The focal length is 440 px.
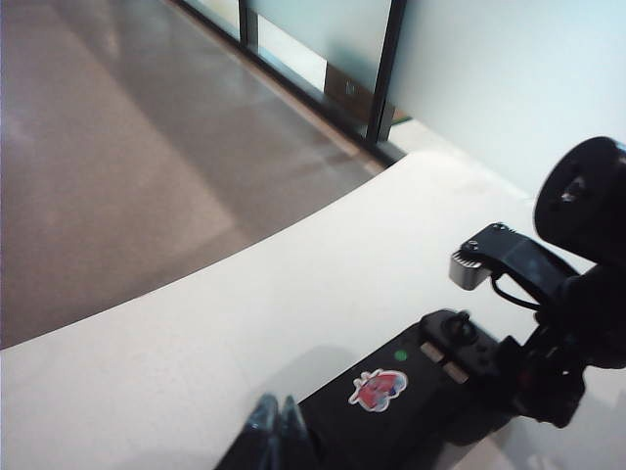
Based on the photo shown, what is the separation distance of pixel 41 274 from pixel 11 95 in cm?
108.6

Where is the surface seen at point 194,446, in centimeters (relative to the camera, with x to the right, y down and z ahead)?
(-9.5, 15.8, 33.4)

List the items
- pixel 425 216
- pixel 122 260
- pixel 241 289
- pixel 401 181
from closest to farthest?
1. pixel 241 289
2. pixel 425 216
3. pixel 401 181
4. pixel 122 260

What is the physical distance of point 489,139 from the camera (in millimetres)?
1420

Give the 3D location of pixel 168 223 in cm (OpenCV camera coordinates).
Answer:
(-50.4, -4.2, 146.9)

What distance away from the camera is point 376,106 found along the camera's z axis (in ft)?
5.792

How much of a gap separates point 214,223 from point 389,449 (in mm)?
1258

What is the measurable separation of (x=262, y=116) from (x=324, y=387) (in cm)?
180.3

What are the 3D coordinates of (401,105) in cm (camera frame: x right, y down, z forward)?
(30.1, -49.1, 166.8)

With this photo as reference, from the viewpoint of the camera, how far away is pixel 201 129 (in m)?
1.876

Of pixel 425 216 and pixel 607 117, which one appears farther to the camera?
pixel 607 117

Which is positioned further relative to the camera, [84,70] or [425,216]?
[84,70]

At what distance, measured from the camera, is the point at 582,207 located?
220 mm

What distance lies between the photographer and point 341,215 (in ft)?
1.765

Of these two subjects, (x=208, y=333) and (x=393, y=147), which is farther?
(x=393, y=147)

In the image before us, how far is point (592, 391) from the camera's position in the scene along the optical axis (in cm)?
40.2

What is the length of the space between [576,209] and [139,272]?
1.285 meters

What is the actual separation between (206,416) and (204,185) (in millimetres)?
1355

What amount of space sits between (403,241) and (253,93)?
180.9cm

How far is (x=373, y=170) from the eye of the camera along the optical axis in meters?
1.802

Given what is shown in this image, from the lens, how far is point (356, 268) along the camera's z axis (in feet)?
1.576

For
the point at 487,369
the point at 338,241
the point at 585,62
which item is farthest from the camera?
the point at 585,62

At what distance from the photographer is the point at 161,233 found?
1.434 m
